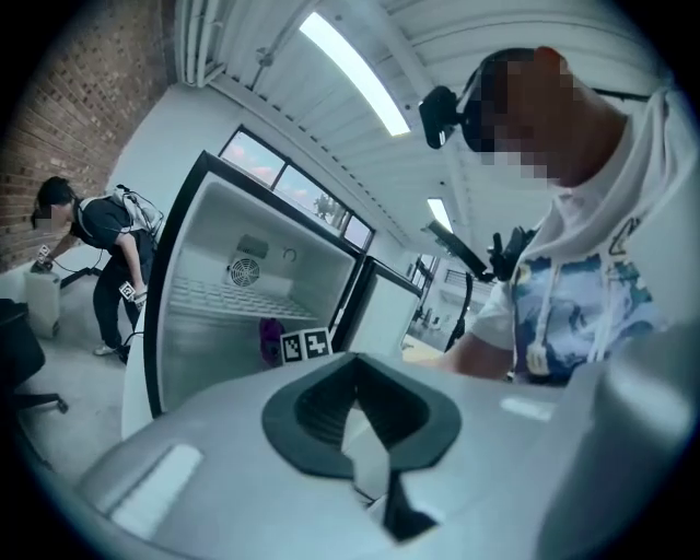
the surface at (458, 141) camera range (cm)	120
the surface at (230, 244) depth (cm)	35
the surface at (417, 230) depth (from camera) (cm)	368
estimated depth of the surface at (420, 328) (cm)	404
the surface at (252, 148) depth (cm)	181
camera proximity the surface at (313, 265) vs the surface at (395, 245)	surface at (313, 265)
point-to-point distance the surface at (395, 245)–the surface at (420, 328) (cm)	231
the surface at (252, 148)–the surface at (458, 141) distance (cm)	262
